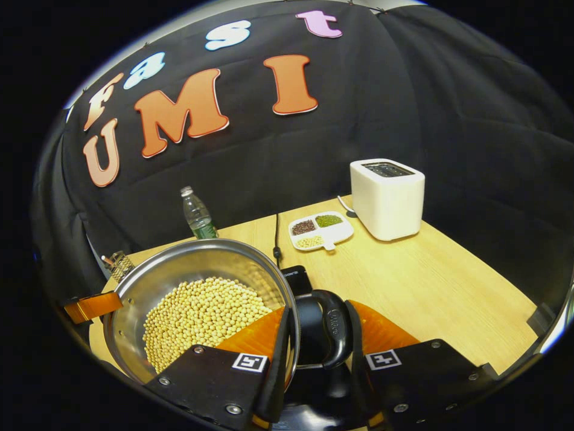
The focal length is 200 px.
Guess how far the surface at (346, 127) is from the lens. 25.2 inches
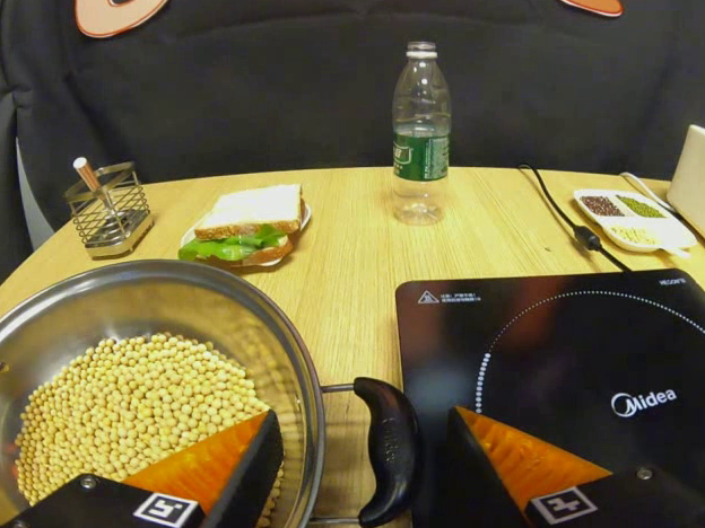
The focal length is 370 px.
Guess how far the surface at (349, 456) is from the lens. 7.5 inches
